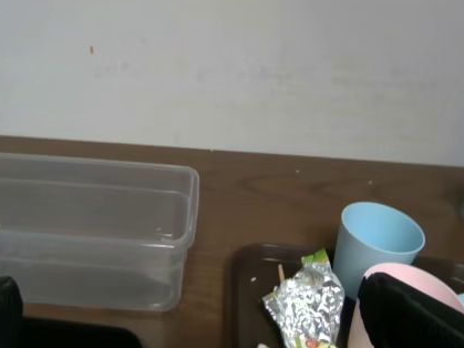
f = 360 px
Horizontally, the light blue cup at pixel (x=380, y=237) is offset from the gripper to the right.
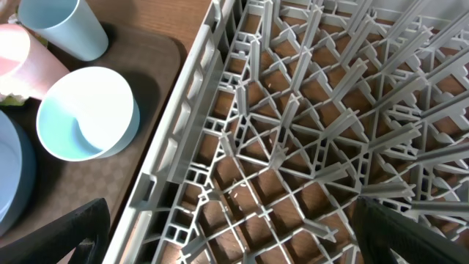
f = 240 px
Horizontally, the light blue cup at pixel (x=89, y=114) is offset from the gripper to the left.
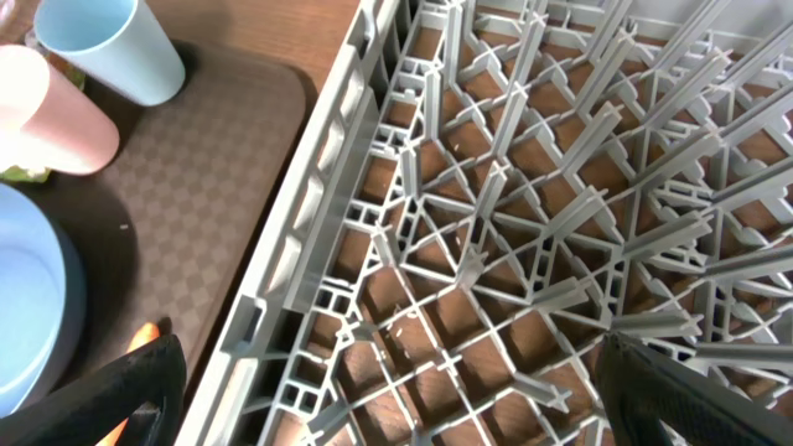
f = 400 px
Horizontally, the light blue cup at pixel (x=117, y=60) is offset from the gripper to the left.
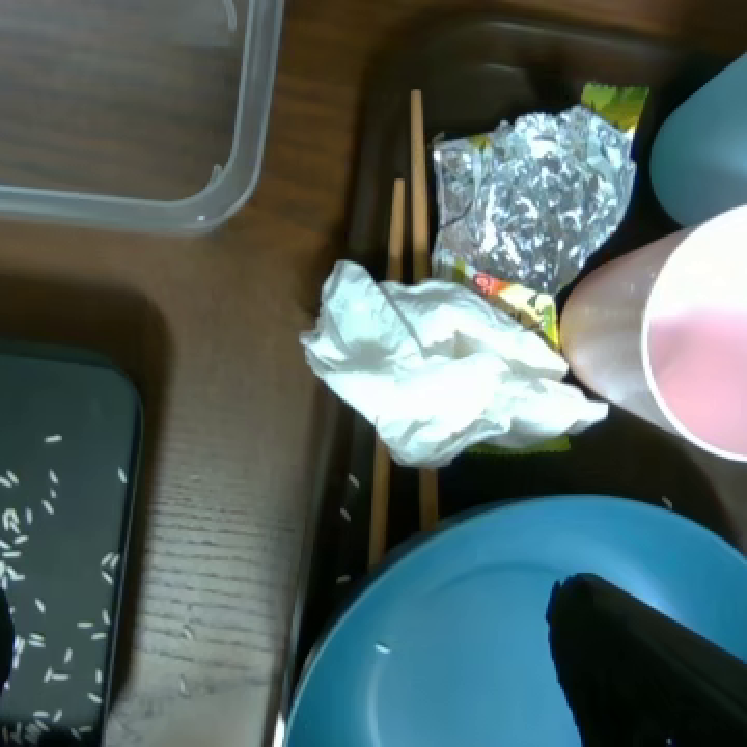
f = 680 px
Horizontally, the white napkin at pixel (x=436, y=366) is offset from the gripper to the right.
